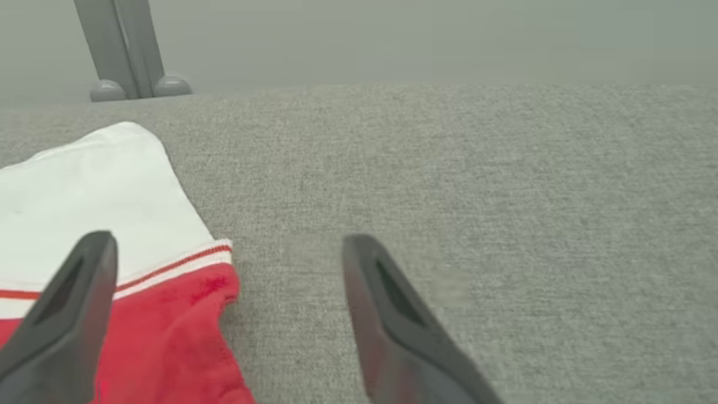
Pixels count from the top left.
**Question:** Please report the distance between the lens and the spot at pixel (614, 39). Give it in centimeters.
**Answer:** Estimated at 60.2 cm.

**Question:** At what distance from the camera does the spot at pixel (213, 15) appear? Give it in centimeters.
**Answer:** Estimated at 55.1 cm.

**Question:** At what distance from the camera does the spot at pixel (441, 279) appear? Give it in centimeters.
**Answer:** The spot at pixel (441, 279) sits about 19.0 cm away.

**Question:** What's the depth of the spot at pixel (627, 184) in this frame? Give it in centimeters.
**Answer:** The depth is 23.2 cm.

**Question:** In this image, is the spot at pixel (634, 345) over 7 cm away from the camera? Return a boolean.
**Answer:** true

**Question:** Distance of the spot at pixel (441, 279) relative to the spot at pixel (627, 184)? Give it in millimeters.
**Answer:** Straight line: 85 mm.

